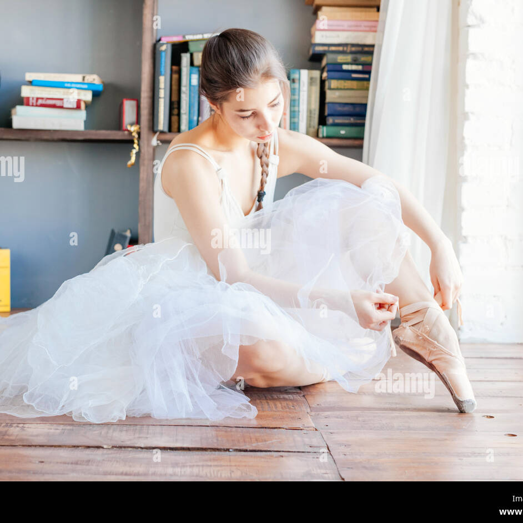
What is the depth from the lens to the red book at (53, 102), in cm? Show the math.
Opposite edges: (23, 101), (85, 104)
Actual size parallel to the image plane ≈ 22.6 cm
Size in the image = √((85 - 23)² + (104 - 101)²) = 62 px
Focal length ≈ 610 px
Depth = focal length · actual size / size in the image = 610 · 22.6 / 62 = 222.4 cm
